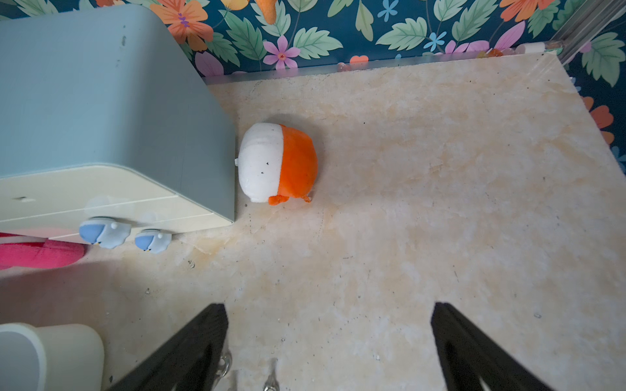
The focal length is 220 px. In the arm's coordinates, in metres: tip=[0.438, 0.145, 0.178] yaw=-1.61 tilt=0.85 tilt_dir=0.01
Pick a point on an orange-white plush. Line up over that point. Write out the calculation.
Orange-white plush: pixel (277, 160)
Going straight down, the gripper lands at: (328, 299)
Gap right in the image ≈ -0.053 m
Gap up in the image ≈ 0.131 m
Image right, in the arm's axes = (cos(yaw), sin(yaw)) = (cos(-1.61), sin(-1.61)) = (-0.039, -0.999)
Image up, in the arm's axes = (-sin(yaw), cos(yaw)) = (0.999, -0.039)
Move = gap right · image right + gap up · image up = -0.053 · (-0.039, -0.999) + 0.131 · (0.999, -0.039) = (0.133, 0.048) m
Goal = tip + move = (0.438, 0.145) + (0.133, 0.048) = (0.571, 0.193) m
Length of the move = √(0.133² + 0.048²) = 0.141 m
Already lined up (within 0.02 m)? 0.141 ≥ 0.02, so no
